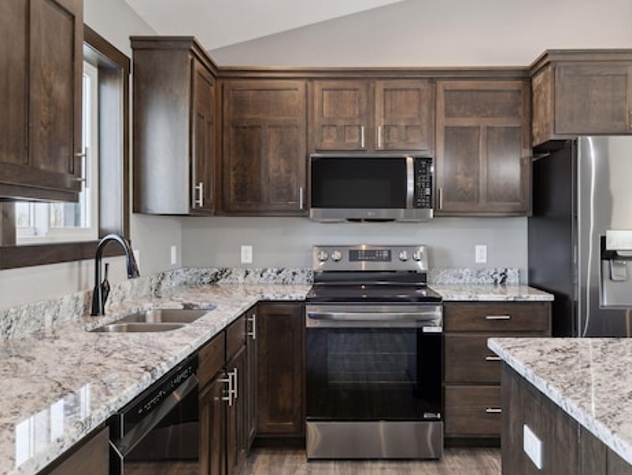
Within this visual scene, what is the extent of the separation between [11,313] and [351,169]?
6.68 feet

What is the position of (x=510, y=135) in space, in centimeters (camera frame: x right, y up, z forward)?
(123, 64, 325)

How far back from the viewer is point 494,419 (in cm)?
297

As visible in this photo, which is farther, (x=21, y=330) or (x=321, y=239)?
(x=321, y=239)

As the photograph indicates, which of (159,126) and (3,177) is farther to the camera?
(159,126)

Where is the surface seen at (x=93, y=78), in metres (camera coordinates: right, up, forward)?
(-1.13, 0.81, 2.71)

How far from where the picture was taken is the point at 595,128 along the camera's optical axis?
2.95 metres

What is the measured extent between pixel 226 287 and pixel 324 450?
1161 millimetres

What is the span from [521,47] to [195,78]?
2222mm

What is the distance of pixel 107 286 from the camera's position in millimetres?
2290

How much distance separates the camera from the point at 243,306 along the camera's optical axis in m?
2.57

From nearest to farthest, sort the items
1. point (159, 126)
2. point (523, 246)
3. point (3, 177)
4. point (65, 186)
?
point (3, 177) → point (65, 186) → point (159, 126) → point (523, 246)

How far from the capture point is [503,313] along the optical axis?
298 centimetres

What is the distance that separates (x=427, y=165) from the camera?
10.6 ft

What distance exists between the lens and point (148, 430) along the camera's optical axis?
1369 millimetres

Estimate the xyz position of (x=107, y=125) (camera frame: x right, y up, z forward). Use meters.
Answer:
(-1.08, 0.58, 2.77)

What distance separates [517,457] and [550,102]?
221cm

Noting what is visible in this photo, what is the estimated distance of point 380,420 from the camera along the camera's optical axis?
9.53 ft

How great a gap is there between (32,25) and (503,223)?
300 centimetres

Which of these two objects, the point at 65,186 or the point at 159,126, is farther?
the point at 159,126

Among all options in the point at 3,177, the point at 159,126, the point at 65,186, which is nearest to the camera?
the point at 3,177

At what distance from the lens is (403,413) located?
290 centimetres

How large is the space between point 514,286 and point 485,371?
0.76 meters
